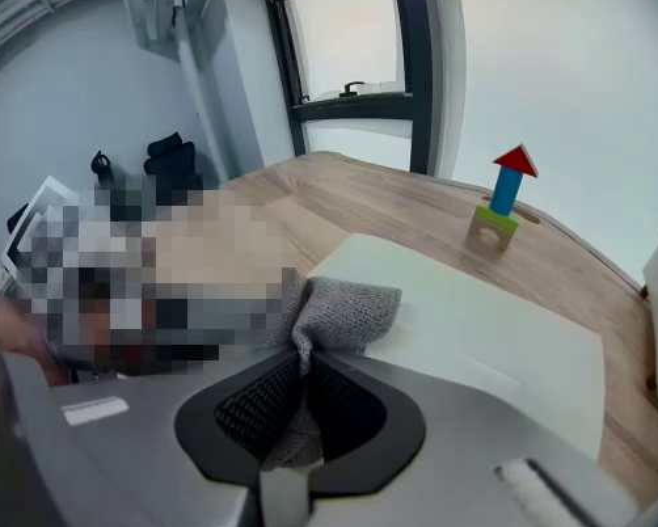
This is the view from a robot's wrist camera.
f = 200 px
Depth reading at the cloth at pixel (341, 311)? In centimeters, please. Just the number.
11.0

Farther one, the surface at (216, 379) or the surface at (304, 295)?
surface at (304, 295)

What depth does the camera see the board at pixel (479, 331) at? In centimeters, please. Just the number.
10.8

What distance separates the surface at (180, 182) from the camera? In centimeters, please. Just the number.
129.4

